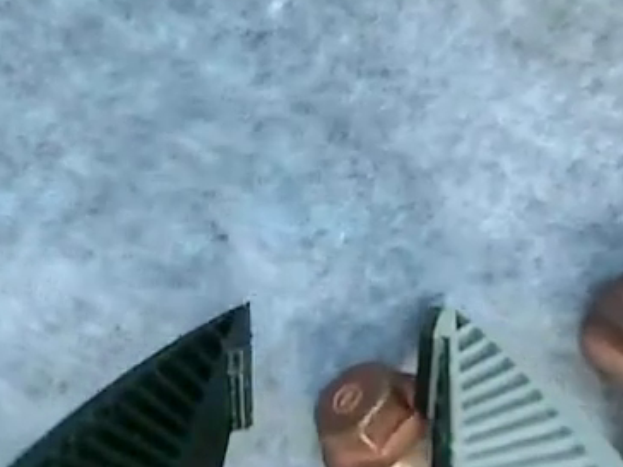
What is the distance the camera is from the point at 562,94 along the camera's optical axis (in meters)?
0.11

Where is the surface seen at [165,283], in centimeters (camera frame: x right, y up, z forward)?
(-2.3, -0.8, 12.2)

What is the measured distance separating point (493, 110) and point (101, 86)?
0.06 meters

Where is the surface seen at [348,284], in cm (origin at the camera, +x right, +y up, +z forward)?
(0.6, -0.8, 12.3)

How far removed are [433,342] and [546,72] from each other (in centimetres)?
4.2

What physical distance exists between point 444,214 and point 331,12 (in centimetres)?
3.5

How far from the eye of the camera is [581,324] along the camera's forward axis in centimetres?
12.4

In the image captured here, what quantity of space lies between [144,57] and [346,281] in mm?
46

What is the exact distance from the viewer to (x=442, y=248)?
0.395ft

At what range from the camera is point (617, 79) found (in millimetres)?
109

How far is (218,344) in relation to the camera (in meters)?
0.12

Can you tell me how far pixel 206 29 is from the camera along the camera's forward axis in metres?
0.10

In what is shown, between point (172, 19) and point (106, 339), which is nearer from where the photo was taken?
point (172, 19)

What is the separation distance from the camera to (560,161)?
0.12m

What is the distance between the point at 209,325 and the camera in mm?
120

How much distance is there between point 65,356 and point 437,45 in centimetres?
7.8

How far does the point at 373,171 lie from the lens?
4.51 inches

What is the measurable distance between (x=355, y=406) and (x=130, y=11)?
0.07 meters

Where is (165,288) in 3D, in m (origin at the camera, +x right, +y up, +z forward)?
(-0.023, -0.009, 0.123)
